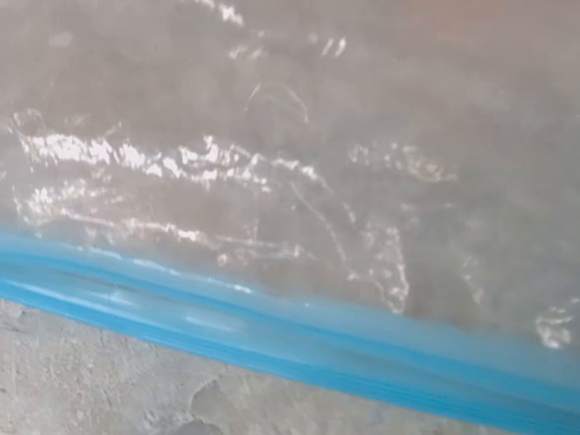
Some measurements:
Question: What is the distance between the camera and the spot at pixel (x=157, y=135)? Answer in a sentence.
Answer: The distance from the camera to the spot at pixel (x=157, y=135) is 17.5 centimetres.

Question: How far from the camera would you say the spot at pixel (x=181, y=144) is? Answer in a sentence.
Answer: The depth at the spot at pixel (x=181, y=144) is 17.3 centimetres.

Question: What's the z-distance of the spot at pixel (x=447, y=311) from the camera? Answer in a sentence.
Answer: From the viewpoint of this photo, the spot at pixel (x=447, y=311) is 15.6 centimetres away.

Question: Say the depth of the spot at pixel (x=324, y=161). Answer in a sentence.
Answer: The camera sees the spot at pixel (x=324, y=161) at a depth of 17.1 centimetres.

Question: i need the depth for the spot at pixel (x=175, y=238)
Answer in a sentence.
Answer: The camera is separated from the spot at pixel (x=175, y=238) by 16.3 centimetres.

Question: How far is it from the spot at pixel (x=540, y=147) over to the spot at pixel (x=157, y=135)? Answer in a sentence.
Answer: The Euclidean distance from the spot at pixel (x=540, y=147) to the spot at pixel (x=157, y=135) measures 10.0 centimetres.

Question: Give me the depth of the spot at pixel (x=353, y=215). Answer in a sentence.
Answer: The depth of the spot at pixel (x=353, y=215) is 16.5 centimetres.

